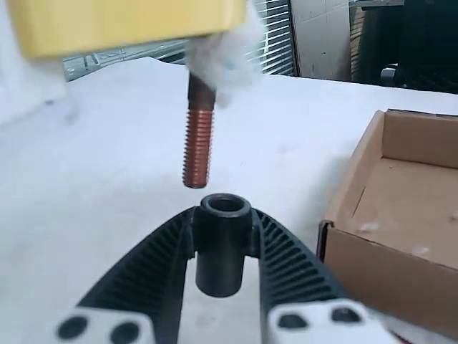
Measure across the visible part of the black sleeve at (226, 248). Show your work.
Physical size ~ 3.8 cm
Opposite edges: (223, 193), (230, 296)
Size in pixels = sqrt((230 - 223)**2 + (296 - 193)**2) = 103 px
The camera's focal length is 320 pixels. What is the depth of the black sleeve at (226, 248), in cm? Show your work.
Depth = focal length * physical size / size in pixels = 320 * 3.8 / 103 = 11.8 cm
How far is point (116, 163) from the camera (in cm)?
31.5
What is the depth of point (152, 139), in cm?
35.7
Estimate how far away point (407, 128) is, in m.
0.249
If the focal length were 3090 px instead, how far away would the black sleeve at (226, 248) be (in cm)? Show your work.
Depth = focal length * physical size / size in pixels = 3090 * 3.8 / 103 = 114.0 cm
